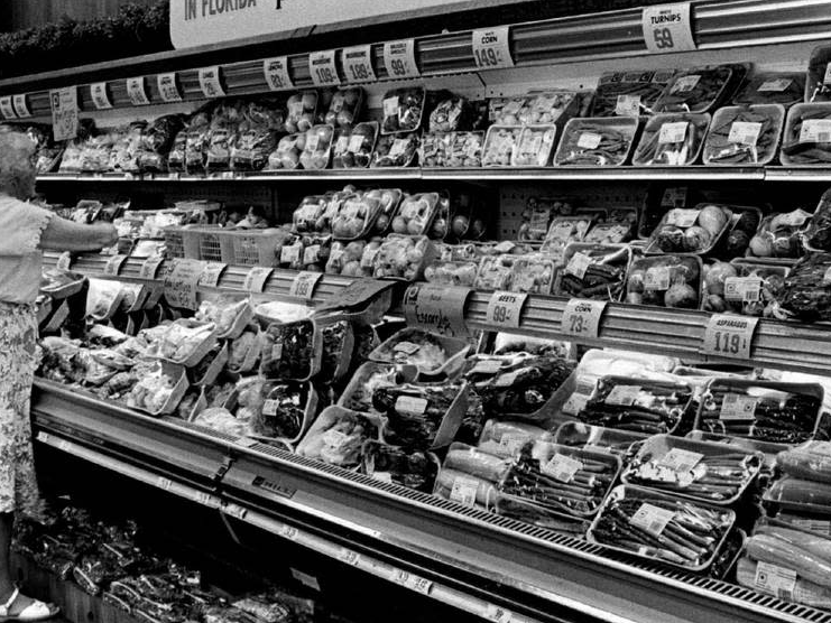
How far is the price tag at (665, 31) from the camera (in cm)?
311.5
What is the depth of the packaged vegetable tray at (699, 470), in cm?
252.7
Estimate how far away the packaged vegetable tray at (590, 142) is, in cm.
332.2
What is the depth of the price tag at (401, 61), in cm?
391.2
